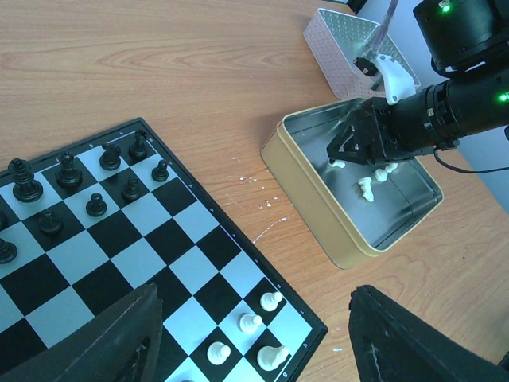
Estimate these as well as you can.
1. Sighting down the gripper, is the board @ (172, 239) within 5 centimetres of that line? Answer in JSON.
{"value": false}
2. Along the gripper's forward direction, how far do the fingertips have left to the board, in cm? Answer in JSON.
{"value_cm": 15.7}
3. Q: in the gripper's frame, how should the end effector translate to align with the cream-white pawn @ (271, 357), in cm? Answer in JSON. Count right and up as positive.
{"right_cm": 1.3, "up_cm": -14.7}
4. What's the remaining forward stroke to the cream-white pawn @ (271, 357), in cm? Answer in JSON.
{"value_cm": 9.3}
